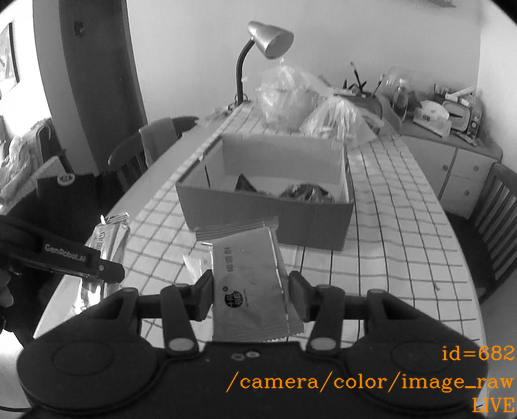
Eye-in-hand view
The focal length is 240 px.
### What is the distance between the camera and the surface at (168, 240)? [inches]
Approx. 16.9 in

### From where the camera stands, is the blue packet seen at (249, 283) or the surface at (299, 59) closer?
The blue packet seen at (249, 283)

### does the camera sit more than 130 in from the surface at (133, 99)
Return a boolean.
False

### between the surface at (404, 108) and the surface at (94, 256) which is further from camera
The surface at (404, 108)

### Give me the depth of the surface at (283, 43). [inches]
Approx. 27.0 in

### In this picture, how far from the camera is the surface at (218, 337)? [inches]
Approx. 4.3 in

